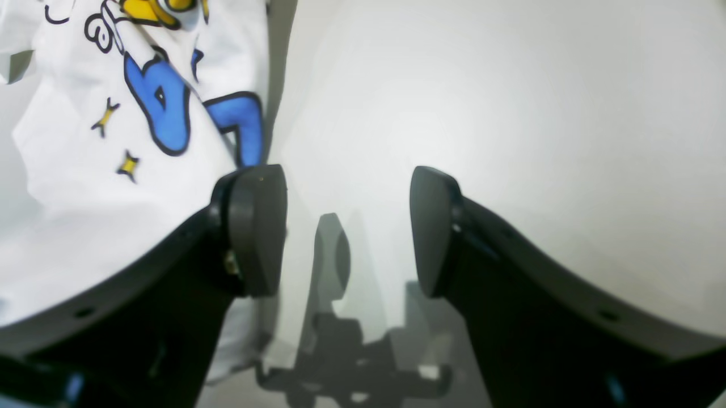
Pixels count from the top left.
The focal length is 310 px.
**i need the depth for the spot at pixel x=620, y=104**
0.148 meters

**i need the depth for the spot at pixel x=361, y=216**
0.171 meters

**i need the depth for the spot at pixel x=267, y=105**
0.186 meters

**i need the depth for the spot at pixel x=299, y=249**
0.177 meters

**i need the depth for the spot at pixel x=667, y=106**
0.143 meters

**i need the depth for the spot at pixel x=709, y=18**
0.141 meters

